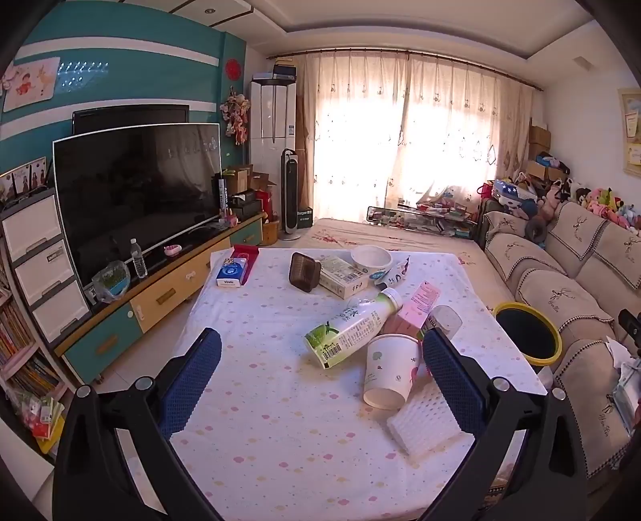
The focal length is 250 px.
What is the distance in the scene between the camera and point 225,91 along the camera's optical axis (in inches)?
75.81

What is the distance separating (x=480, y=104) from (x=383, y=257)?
9.525 feet

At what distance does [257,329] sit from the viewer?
39.4cm

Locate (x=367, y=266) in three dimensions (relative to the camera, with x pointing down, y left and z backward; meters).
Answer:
(0.005, -0.100, -0.503)

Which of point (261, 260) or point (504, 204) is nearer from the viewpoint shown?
point (261, 260)

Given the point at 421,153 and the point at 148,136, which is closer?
the point at 148,136

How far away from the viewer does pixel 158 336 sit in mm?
1243

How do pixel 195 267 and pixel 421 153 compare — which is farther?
pixel 421 153

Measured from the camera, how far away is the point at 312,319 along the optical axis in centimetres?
42.4

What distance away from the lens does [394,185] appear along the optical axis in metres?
2.79

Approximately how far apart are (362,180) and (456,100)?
5.200ft

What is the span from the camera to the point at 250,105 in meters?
2.15

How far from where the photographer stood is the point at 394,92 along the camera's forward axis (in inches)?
88.48

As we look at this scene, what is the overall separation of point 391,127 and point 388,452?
2.99 m

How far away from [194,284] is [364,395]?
5.073 feet

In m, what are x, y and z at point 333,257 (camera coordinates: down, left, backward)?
(-0.015, -0.033, -0.565)

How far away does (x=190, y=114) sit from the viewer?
167.3 cm

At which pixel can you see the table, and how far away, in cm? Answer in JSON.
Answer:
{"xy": [281, 461], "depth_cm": 20.2}
